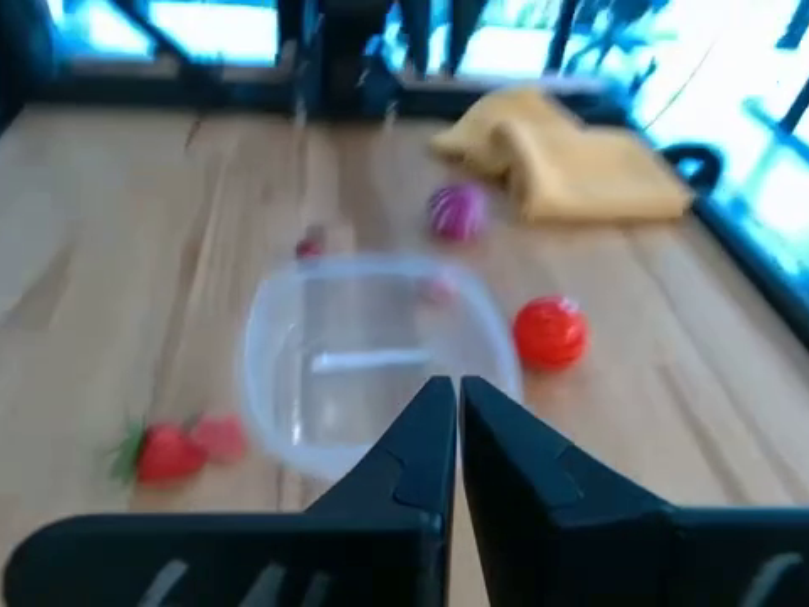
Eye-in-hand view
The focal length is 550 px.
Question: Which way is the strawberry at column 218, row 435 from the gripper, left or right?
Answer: left

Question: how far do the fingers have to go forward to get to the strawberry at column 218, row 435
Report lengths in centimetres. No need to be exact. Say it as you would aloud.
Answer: eighteen centimetres

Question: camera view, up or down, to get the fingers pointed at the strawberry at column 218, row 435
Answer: down

